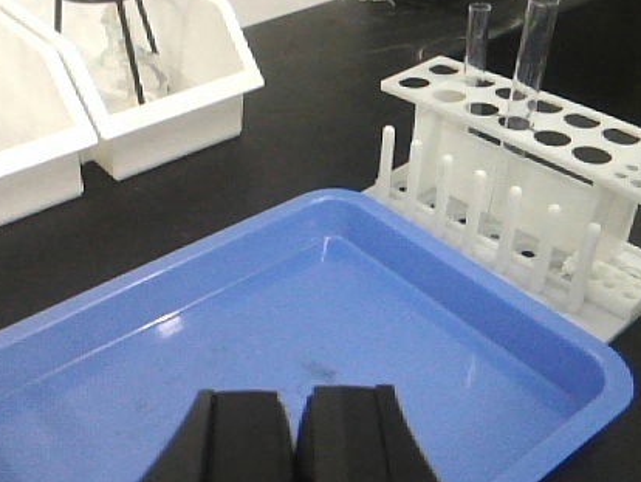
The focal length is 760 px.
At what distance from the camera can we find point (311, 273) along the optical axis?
1.735ft

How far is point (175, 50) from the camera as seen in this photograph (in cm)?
72.2

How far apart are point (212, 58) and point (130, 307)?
292mm

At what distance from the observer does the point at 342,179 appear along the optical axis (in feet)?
2.090

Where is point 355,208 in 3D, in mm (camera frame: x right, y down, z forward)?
(25, -23, 550)

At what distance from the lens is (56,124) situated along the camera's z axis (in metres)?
0.583

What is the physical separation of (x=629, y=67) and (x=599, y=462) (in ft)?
2.769

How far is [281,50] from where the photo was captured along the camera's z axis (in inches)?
33.57

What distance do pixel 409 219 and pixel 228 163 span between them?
19.5 cm

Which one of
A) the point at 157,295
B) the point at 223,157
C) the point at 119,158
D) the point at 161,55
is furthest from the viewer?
the point at 161,55

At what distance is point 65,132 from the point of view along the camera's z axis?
1.849ft

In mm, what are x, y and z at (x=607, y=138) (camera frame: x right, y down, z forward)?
(184, -65, 498)

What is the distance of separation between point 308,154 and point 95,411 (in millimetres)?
320

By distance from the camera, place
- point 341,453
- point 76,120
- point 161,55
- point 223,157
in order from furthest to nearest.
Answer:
point 161,55, point 223,157, point 76,120, point 341,453

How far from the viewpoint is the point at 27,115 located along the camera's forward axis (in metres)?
0.611

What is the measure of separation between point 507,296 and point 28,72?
0.400m

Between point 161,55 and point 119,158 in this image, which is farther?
point 161,55

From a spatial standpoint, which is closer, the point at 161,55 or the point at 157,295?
the point at 157,295

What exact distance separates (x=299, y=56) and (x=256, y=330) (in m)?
0.441

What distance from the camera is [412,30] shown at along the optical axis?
89.5 centimetres

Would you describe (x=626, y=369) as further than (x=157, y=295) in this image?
No

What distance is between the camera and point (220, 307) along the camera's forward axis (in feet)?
1.640

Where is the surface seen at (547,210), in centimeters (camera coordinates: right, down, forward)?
(14.6, -2.0, 49.9)
